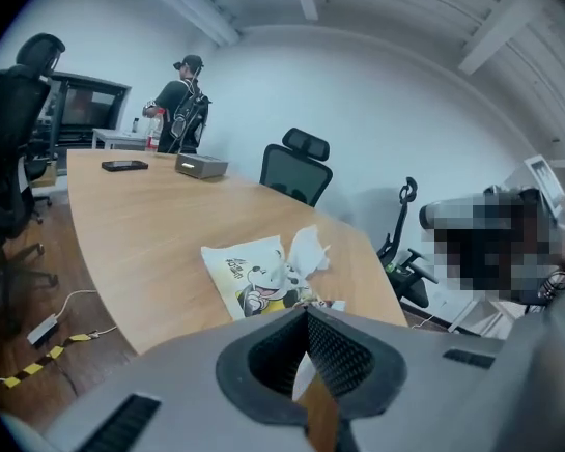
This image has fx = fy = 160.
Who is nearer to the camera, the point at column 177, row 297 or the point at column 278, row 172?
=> the point at column 177, row 297
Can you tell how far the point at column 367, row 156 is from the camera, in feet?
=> approx. 4.2 ft
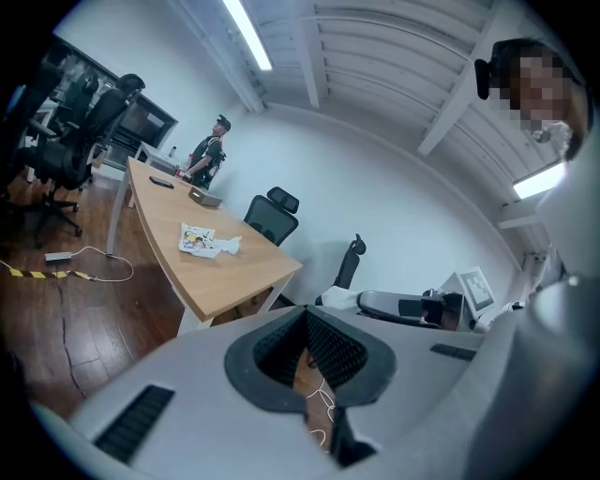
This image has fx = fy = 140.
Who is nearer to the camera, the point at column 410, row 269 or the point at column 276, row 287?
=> the point at column 276, row 287
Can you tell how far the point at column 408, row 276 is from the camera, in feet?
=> approx. 4.9 ft
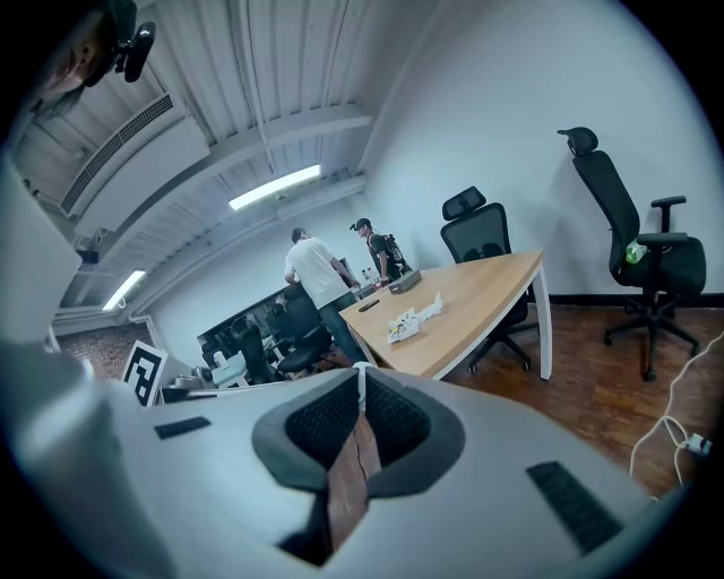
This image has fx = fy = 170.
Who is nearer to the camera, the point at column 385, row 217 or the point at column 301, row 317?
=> the point at column 301, row 317
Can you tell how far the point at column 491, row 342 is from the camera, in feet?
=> approx. 3.4 ft
